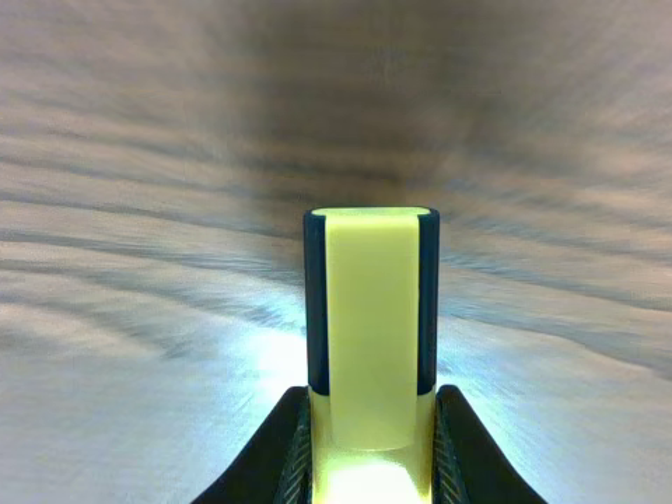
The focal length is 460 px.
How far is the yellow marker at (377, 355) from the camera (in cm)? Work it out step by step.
True size ~ 2.1 cm
Opposite edges: (308, 355), (434, 355)
Apparent size = 434 - 308 = 126 px
Depth = focal length * true size / apparent size = 460 * 2.1 / 126 = 7.7 cm
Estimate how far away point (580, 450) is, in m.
0.150
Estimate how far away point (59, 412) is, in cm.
15.1
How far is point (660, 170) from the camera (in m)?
0.132
